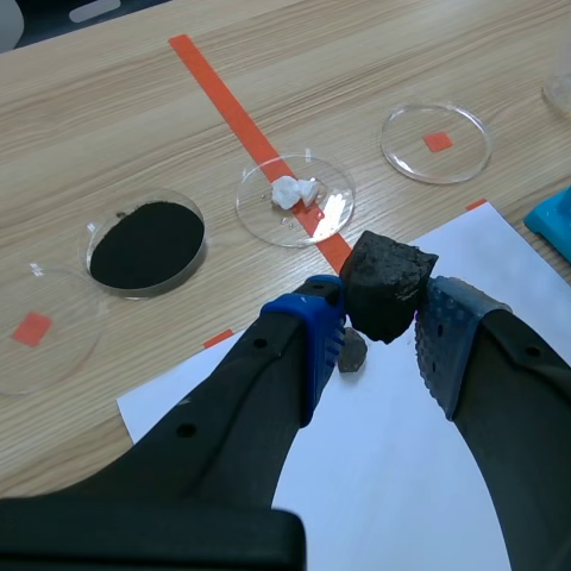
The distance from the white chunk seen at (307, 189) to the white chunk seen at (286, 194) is 16 mm.
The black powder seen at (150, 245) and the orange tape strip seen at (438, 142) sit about 243 mm from each other.
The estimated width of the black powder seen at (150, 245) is 78 mm.
